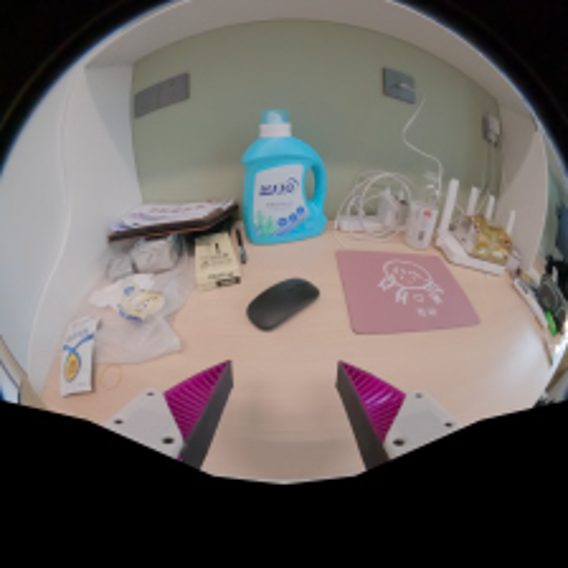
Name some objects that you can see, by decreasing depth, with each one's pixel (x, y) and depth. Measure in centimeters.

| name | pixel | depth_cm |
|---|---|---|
| white power strip | [351, 224] | 49.8 |
| paper stack | [153, 214] | 45.6 |
| white wifi router | [450, 242] | 42.1 |
| blue detergent bottle | [275, 206] | 40.8 |
| white plastic bottle | [422, 216] | 39.4 |
| beige small box | [216, 262] | 35.9 |
| pink mouse pad | [386, 292] | 33.9 |
| black computer mouse | [275, 305] | 29.8 |
| clear plastic bag | [120, 341] | 25.1 |

